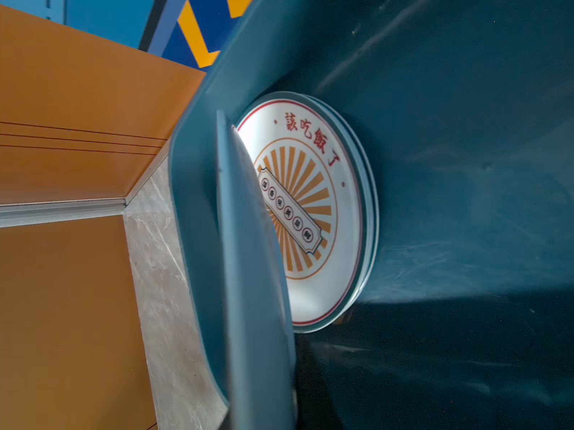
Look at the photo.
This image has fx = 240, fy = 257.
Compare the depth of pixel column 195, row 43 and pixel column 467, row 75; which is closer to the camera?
Pixel column 467, row 75.

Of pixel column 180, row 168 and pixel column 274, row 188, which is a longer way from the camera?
Pixel column 180, row 168.

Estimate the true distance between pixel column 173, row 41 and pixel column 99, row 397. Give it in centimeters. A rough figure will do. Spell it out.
Eighty-one centimetres.

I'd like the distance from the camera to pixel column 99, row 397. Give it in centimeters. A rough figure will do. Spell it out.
Sixty-three centimetres.

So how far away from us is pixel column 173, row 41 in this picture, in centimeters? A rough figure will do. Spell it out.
Twenty-seven centimetres.

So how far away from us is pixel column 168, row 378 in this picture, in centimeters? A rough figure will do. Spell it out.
Fifty-six centimetres.

